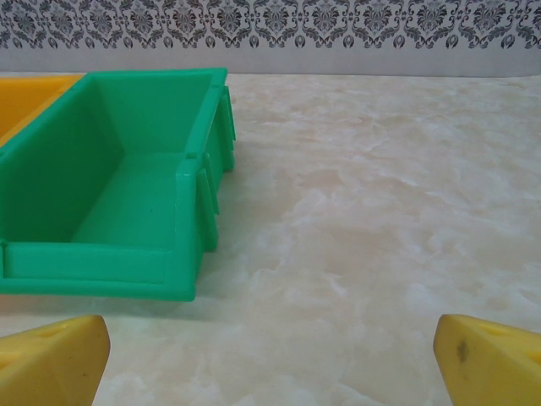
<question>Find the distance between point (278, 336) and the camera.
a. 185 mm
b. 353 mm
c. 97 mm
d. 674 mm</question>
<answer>a</answer>
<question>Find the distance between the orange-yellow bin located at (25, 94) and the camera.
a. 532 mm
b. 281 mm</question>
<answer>b</answer>
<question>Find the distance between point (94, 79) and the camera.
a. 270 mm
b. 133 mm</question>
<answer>a</answer>
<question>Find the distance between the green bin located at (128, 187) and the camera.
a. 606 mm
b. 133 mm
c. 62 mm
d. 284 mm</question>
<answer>d</answer>
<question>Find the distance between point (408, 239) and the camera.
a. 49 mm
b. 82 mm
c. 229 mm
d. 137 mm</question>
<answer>c</answer>
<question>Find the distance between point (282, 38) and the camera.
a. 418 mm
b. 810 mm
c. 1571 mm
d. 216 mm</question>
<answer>a</answer>
